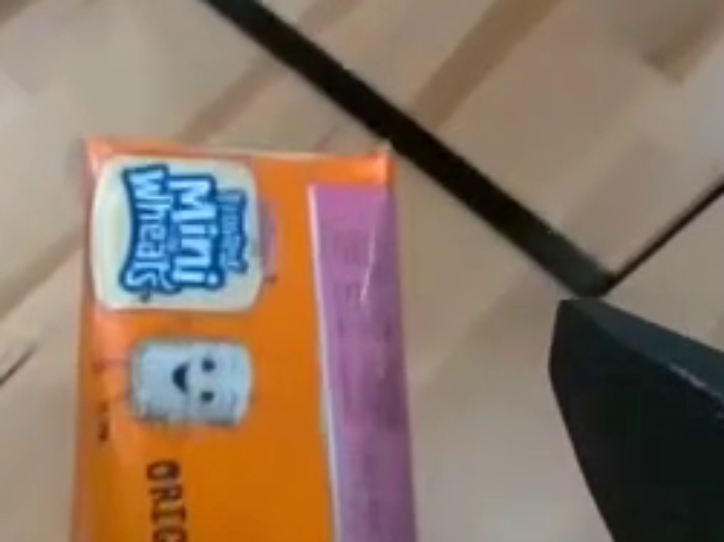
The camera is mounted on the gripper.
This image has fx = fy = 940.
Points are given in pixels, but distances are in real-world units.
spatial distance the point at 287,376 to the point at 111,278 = 1 inch
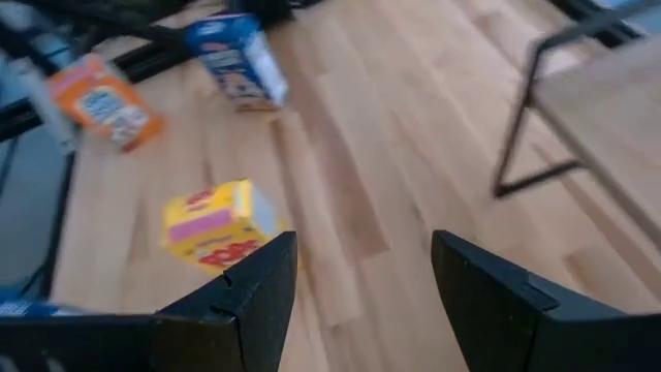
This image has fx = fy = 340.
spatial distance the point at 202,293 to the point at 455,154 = 14 inches
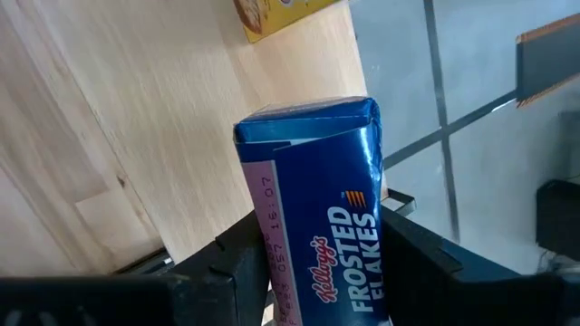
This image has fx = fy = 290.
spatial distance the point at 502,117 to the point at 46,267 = 101 inches
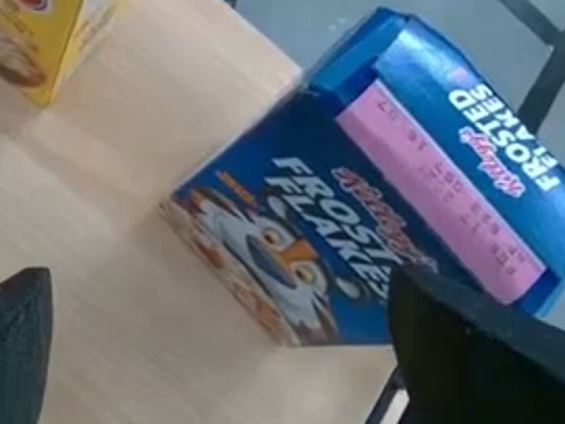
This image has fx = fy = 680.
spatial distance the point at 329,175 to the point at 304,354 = 5 inches
